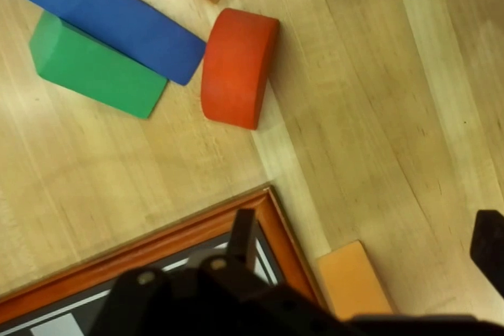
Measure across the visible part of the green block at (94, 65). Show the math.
True span ≈ 3.7 cm
Endpoints: (79, 93), (106, 45)
Apparent span = sqrt((106 - 79)^2 + (93 - 45)^2) = 55 px
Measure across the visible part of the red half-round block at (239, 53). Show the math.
True span ≈ 7.5 cm
Endpoints: (223, 122), (250, 12)
Apparent span = sqrt((250 - 223)^2 + (122 - 12)^2) = 113 px
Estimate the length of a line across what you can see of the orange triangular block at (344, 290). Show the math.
True span ≈ 4.3 cm
Endpoints: (327, 299), (377, 274)
Apparent span = sqrt((377 - 327)^2 + (299 - 274)^2) = 56 px
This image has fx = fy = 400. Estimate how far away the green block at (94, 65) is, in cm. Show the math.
Distance = focal length * true span / apparent span = 400 * 3.7 / 55 = 26.9 cm
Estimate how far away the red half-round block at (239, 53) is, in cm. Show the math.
Distance = focal length * true span / apparent span = 400 * 7.5 / 113 = 26.5 cm
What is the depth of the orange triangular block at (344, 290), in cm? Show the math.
Distance = focal length * true span / apparent span = 400 * 4.3 / 56 = 30.7 cm
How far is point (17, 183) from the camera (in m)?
0.326
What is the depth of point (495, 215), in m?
0.148
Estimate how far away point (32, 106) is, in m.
0.312
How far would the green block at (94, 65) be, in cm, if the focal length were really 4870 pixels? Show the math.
Distance = focal length * true span / apparent span = 4870 * 3.7 / 55 = 327.6 cm
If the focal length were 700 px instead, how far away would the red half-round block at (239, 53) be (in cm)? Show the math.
Distance = focal length * true span / apparent span = 700 * 7.5 / 113 = 46.5 cm
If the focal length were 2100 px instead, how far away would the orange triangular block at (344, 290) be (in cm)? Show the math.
Distance = focal length * true span / apparent span = 2100 * 4.3 / 56 = 161.2 cm
